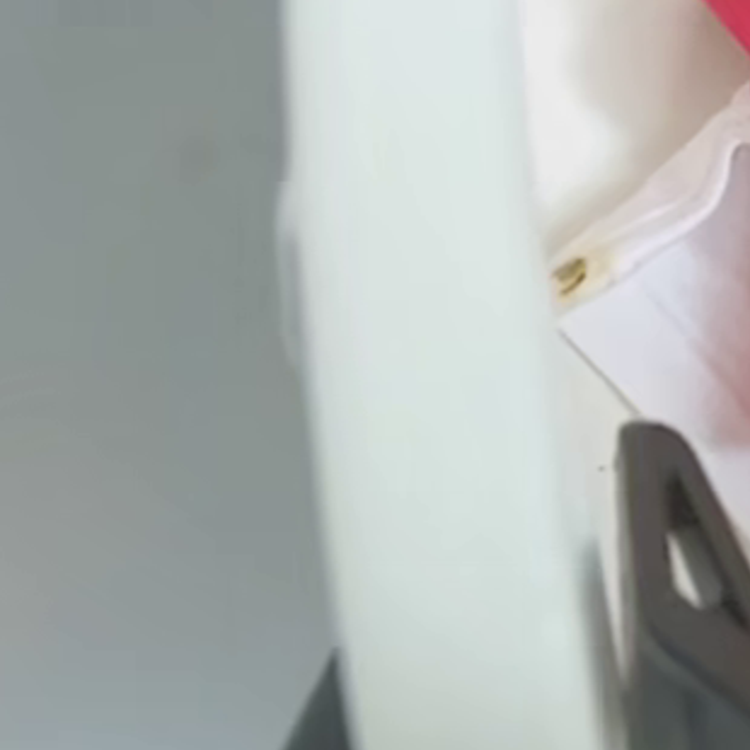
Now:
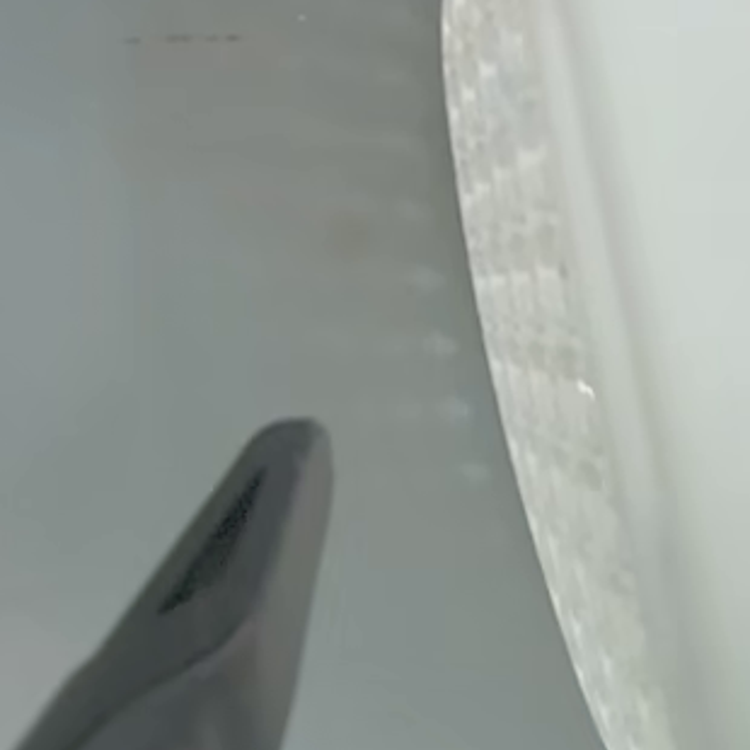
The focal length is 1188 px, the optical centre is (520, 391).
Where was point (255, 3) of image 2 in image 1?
out of view
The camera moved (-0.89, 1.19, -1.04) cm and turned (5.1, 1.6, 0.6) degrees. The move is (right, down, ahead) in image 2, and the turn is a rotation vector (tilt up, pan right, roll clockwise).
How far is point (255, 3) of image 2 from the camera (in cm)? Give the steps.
In image 1: out of view, so can't triangulate
Depth ≈ 20.5 cm
